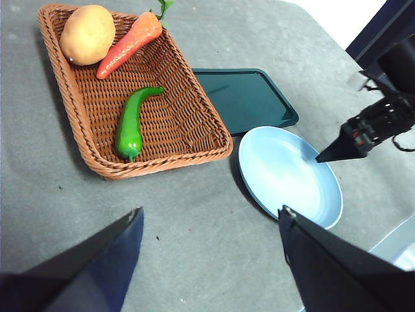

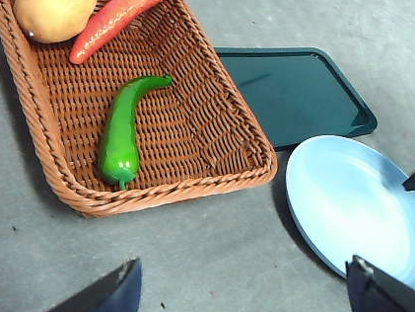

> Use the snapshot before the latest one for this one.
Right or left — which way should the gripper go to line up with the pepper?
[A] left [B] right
A
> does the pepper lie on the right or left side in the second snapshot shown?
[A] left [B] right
A
